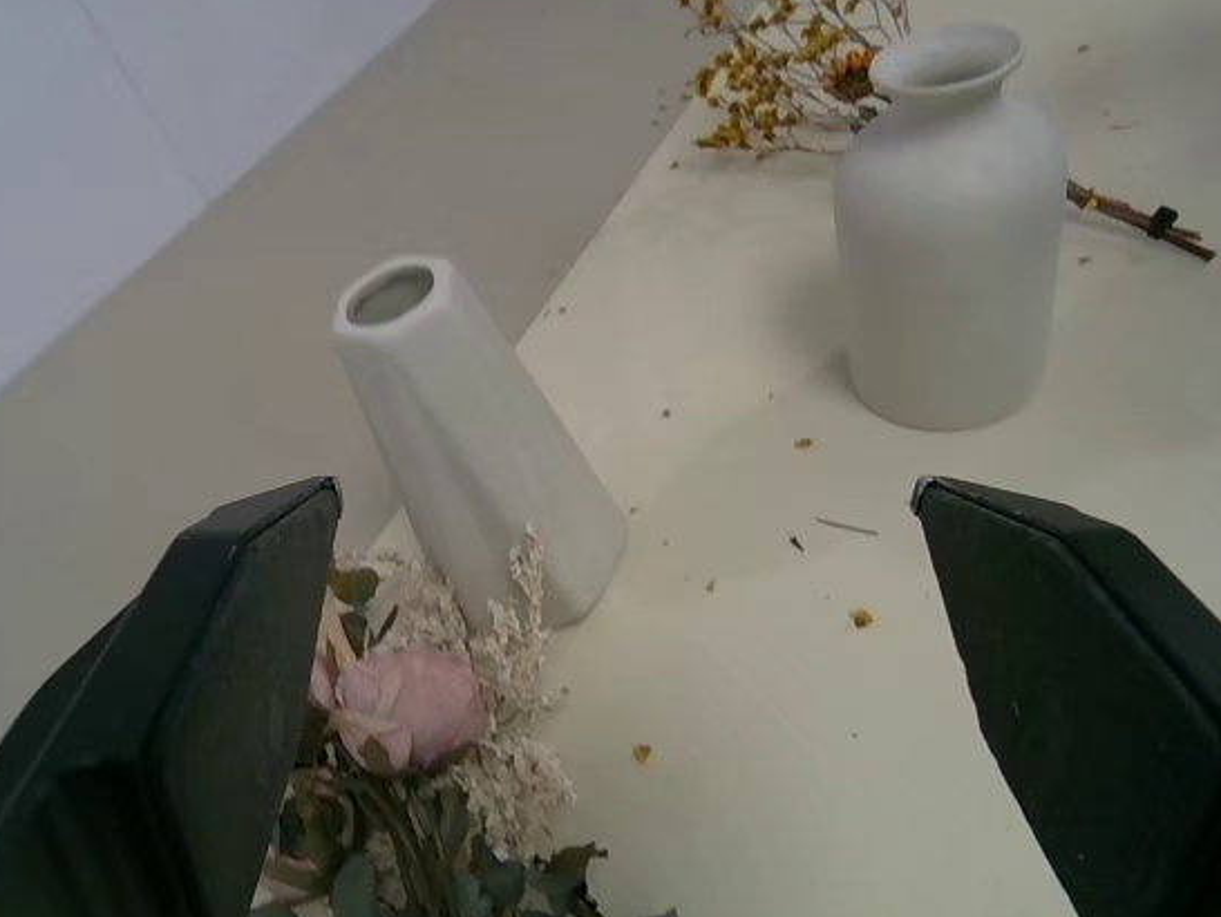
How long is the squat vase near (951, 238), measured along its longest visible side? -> I'd say 15 cm.
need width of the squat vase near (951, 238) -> I'd put it at 7 cm.
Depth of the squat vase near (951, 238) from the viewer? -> Maybe 29 cm.
